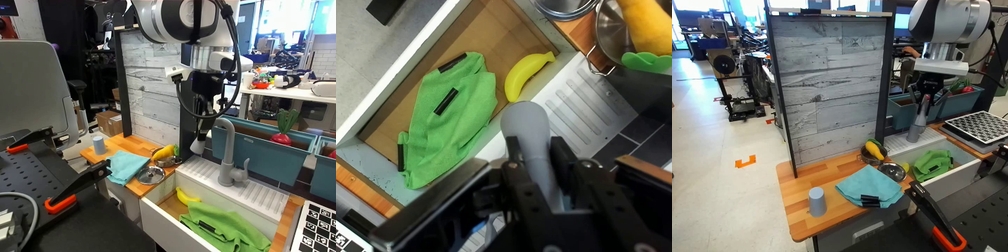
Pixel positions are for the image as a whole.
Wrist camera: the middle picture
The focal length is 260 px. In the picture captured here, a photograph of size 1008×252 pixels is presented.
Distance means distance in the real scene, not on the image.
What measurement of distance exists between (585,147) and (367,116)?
1.066 feet

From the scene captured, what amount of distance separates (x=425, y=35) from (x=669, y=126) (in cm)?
31.0

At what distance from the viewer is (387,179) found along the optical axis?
15.92 inches

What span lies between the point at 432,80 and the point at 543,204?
0.347 meters

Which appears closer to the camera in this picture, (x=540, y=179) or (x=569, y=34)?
(x=540, y=179)

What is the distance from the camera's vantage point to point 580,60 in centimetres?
32.8

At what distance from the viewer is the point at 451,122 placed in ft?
1.349

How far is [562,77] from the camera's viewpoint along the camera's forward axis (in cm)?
33.4

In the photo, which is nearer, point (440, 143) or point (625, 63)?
point (625, 63)

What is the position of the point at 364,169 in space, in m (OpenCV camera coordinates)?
(-0.211, 0.066, 0.380)

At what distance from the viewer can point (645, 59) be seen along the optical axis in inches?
11.21

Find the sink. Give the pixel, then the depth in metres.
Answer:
[489, 36], 0.402 metres

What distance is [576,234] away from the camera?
8.7 cm

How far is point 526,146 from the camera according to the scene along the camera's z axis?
165mm

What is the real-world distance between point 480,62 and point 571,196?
31.8 centimetres

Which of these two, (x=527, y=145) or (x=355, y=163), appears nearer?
(x=527, y=145)

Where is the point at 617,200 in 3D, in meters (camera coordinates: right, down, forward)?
(0.042, 0.027, 0.096)

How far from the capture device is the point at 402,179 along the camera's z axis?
0.435 m
